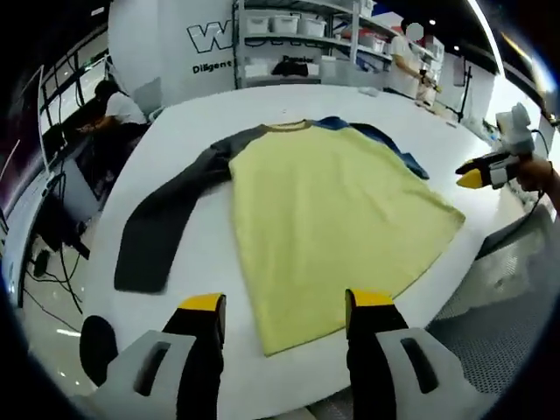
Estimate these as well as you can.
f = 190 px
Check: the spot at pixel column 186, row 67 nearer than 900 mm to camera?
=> No.
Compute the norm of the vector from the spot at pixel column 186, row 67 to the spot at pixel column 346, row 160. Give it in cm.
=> 256.9 cm.
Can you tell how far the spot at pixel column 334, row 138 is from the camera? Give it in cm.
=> 39.1 cm.
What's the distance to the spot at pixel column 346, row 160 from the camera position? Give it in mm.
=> 328 mm.
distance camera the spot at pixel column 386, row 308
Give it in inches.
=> 3.0 in.
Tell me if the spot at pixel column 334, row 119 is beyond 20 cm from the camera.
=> Yes.
